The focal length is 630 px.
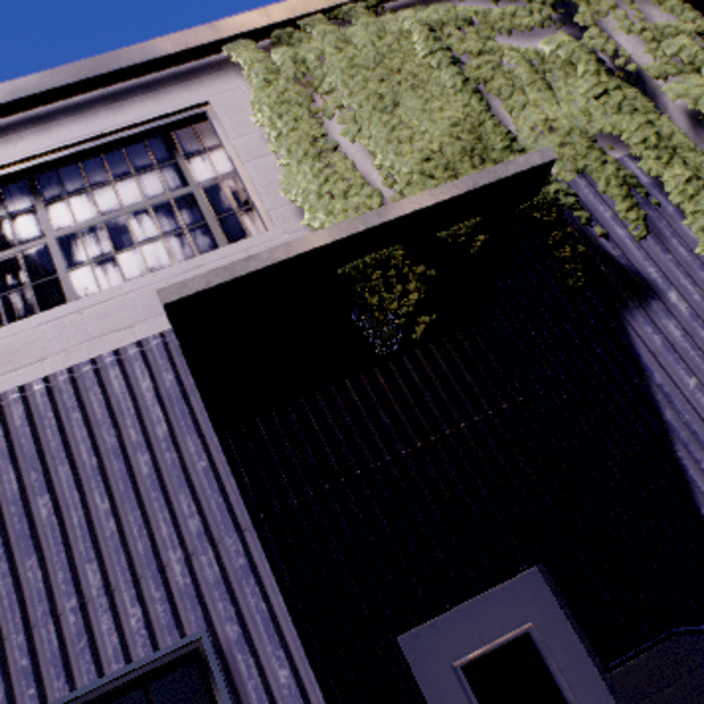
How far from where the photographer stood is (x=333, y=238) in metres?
4.26

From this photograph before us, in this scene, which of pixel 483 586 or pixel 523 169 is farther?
pixel 483 586

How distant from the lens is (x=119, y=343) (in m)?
4.38

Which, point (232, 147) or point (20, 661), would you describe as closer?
point (20, 661)

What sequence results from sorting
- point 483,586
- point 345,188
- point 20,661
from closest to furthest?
point 20,661
point 345,188
point 483,586

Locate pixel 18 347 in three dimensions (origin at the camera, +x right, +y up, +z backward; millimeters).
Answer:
(-2344, 38, -4323)

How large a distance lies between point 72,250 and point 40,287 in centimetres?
39

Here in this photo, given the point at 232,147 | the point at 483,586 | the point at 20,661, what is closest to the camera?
the point at 20,661

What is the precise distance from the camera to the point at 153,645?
3.54 meters

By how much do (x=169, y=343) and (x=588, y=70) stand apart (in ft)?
14.1

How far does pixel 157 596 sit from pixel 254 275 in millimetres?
2073

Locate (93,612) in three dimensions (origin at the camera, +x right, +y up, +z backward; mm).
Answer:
(-1515, -1516, -3602)

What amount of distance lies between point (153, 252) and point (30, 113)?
1758 millimetres

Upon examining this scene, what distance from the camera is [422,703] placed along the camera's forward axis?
206 inches

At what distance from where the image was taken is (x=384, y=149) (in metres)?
5.17

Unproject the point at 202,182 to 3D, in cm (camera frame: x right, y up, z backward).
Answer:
(-126, 141, -524)

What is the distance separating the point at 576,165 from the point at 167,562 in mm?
4337

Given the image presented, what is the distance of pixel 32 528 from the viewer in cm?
379

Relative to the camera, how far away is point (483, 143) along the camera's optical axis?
529 cm

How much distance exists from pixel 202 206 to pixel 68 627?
10.6ft

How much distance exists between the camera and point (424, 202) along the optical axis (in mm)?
4440

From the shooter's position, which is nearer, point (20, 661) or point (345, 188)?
point (20, 661)

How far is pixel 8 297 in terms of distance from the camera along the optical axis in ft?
15.3
